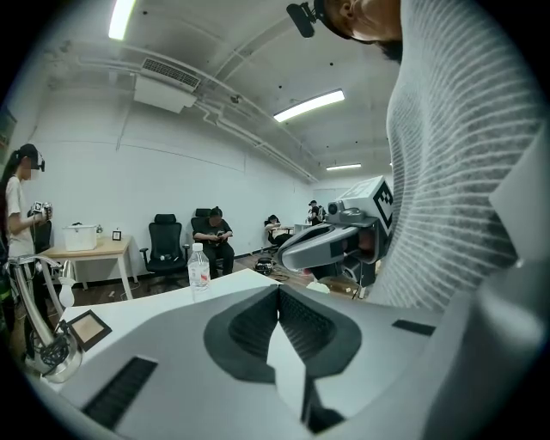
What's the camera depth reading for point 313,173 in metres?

about 5.72 m

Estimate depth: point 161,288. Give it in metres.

about 1.35 m

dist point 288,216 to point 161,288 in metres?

about 3.99 m

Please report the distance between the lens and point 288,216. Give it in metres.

about 4.58 m

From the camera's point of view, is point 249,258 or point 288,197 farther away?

point 288,197

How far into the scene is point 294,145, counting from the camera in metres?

about 3.99 m

